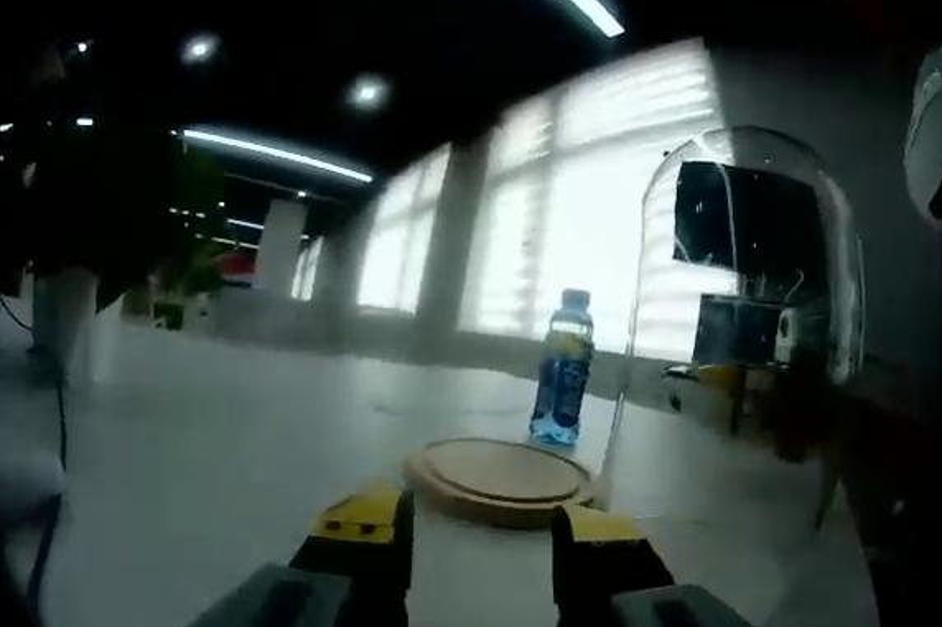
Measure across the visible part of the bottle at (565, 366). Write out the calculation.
Actual size ≈ 6.6 cm
Edges: (540, 362), (587, 370)
Size in the image = √((587 - 540)² + (370 - 362)²) = 48 px
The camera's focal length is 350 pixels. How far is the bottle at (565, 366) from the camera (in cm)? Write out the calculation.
Depth = focal length × actual size / size in the image = 350 × 6.6 / 48 = 48.1 cm
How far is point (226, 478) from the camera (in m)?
0.20
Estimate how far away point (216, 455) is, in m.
0.23
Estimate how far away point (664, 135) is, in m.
1.36
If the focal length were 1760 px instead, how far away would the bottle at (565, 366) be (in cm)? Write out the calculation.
Depth = focal length × actual size / size in the image = 1760 × 6.6 / 48 = 242.0 cm
